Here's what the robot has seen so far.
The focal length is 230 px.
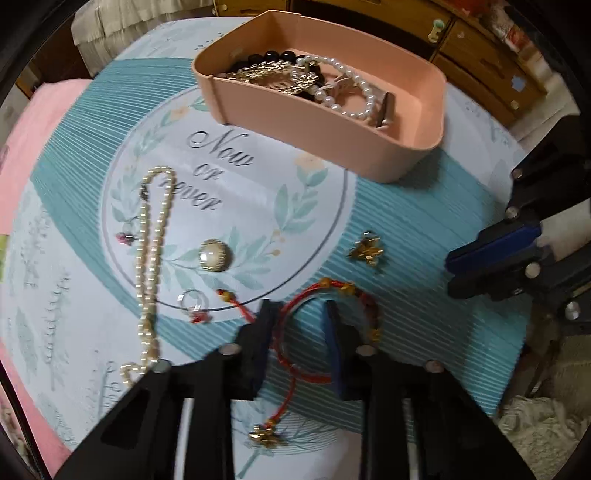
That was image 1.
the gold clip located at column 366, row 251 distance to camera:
143mm
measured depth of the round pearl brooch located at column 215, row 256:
134mm
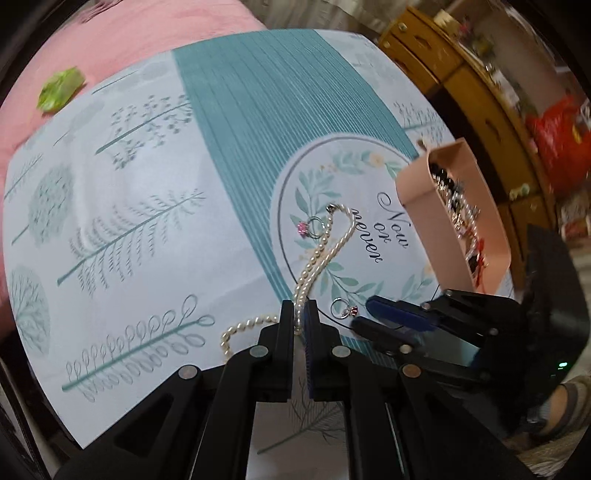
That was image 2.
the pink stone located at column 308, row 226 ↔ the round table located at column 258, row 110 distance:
127mm
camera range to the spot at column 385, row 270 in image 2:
197mm
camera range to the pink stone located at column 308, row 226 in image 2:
184mm
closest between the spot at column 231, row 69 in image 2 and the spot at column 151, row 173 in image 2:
The spot at column 151, row 173 in image 2
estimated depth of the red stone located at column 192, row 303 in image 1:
131mm
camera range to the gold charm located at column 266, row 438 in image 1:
120mm
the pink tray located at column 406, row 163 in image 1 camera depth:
123mm
